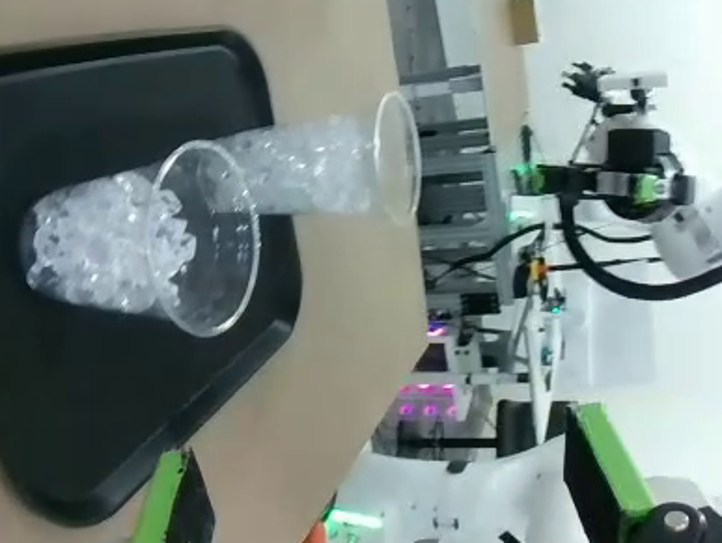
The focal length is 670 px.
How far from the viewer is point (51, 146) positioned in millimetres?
352

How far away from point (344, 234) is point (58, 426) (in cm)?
44.0

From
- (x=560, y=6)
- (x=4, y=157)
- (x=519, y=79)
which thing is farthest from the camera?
(x=560, y=6)

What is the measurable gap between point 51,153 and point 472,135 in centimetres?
274.0

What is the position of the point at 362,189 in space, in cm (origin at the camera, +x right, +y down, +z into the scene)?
(0.1, -5.3, 43.2)

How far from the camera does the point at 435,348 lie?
2.907 m

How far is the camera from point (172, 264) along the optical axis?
35.2cm

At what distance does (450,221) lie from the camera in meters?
2.868

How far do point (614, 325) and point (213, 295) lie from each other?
243.1 cm

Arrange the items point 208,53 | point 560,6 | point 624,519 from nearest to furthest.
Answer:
point 624,519 < point 208,53 < point 560,6

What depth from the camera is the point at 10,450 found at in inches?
12.40

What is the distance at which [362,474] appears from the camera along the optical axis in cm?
93.5

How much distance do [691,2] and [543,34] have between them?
0.956 m

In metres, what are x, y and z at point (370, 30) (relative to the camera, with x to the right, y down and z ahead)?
(0.011, -0.309, 0.829)

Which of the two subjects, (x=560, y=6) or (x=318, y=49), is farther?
(x=560, y=6)

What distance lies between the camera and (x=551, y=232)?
2.945m

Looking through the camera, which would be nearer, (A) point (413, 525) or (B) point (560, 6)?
(A) point (413, 525)

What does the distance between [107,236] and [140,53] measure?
0.176 meters

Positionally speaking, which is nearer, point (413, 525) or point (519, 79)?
point (413, 525)

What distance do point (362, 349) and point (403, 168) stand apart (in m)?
0.343

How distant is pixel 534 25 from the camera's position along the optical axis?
284.6cm

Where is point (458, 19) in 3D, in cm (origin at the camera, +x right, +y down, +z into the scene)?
(62.6, -163.7, 414.4)

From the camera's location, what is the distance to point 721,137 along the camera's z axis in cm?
367.4
